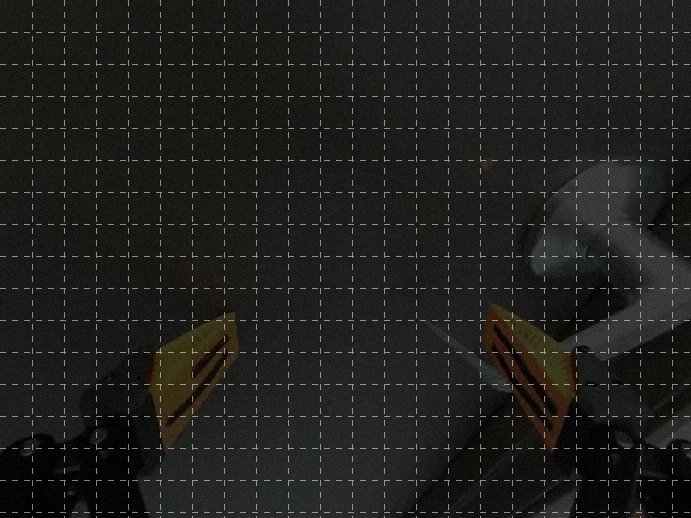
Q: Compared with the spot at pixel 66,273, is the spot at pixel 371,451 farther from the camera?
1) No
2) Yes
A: 2)
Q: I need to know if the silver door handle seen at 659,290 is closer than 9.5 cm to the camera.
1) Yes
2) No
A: 2)
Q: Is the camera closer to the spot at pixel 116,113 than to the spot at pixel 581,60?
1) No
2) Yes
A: 2)
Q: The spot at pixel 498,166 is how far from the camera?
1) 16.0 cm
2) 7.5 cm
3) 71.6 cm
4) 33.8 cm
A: 1)
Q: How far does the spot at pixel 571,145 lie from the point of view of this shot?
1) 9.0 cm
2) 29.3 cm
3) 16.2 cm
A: 3)
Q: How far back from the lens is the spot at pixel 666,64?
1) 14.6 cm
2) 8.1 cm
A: 1)
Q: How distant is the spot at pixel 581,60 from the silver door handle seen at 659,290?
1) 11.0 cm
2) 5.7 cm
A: 1)
